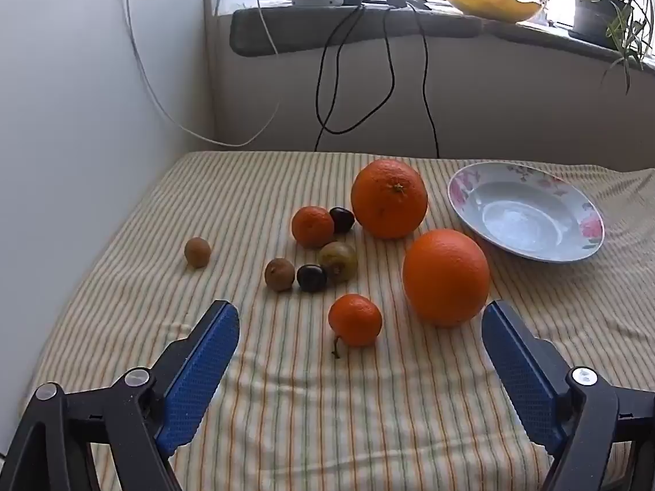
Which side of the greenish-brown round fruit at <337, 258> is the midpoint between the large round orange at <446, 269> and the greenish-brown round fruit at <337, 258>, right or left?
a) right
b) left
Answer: a)
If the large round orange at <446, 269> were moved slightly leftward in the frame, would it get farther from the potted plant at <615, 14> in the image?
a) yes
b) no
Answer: a)
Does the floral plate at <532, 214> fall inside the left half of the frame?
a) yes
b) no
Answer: b)
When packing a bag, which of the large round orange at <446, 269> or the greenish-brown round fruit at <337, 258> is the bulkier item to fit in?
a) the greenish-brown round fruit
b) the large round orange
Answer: b)
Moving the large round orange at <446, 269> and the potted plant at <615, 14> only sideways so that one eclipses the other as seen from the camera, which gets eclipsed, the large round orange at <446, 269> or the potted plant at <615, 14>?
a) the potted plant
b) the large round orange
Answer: a)
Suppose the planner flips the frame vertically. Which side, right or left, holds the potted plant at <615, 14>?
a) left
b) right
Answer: b)
